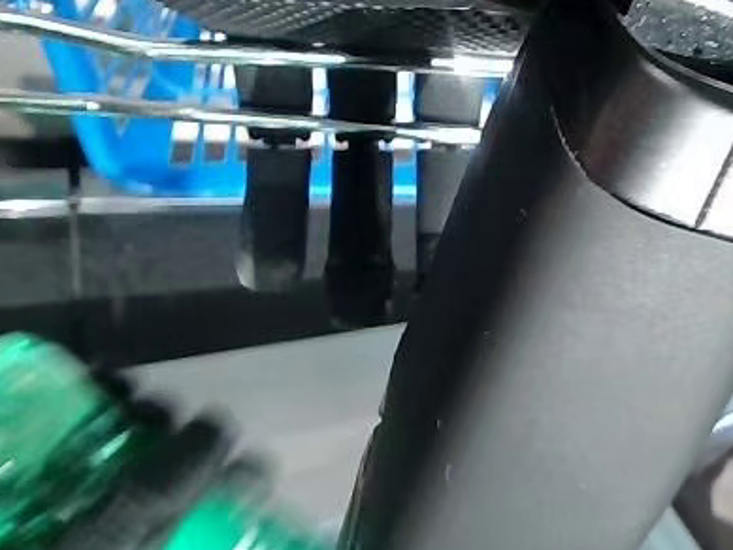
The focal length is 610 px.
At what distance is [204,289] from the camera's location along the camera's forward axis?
2.819 ft

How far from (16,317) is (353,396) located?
46.2 centimetres

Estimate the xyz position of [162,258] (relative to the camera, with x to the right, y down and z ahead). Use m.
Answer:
(-0.254, -0.023, 0.793)

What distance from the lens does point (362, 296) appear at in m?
0.170

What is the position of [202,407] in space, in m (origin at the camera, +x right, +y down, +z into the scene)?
(-0.226, 0.180, 0.901)

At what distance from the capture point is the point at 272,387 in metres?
0.949

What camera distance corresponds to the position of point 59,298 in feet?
2.576

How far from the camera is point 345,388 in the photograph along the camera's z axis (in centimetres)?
97.9

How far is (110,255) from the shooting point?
0.761m

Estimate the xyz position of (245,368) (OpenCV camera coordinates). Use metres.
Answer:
(-0.180, 0.136, 0.959)

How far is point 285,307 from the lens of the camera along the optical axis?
951 mm

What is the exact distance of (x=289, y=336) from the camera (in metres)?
1.005

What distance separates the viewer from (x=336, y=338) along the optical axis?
103.5 centimetres
